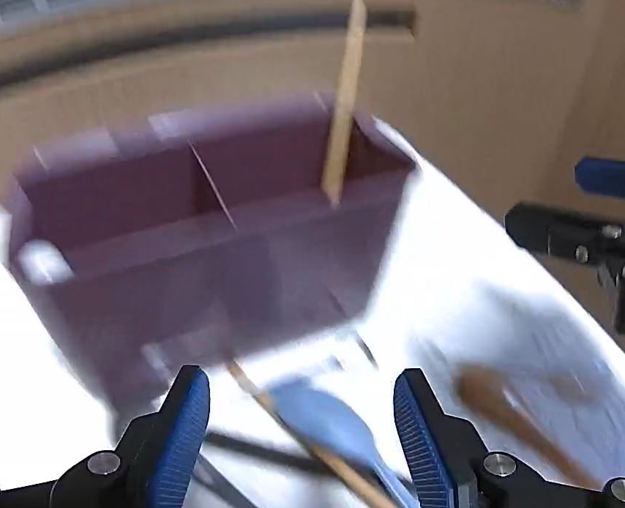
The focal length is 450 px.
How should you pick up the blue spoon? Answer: Grip it gently by the handle.
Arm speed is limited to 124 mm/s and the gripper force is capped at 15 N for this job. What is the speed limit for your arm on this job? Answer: 124 mm/s
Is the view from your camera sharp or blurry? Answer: Much of it is blurry, as if the camera was moving.
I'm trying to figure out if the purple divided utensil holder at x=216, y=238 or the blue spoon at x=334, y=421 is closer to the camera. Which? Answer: It's the purple divided utensil holder.
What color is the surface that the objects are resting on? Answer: They are resting on a bright white surface.
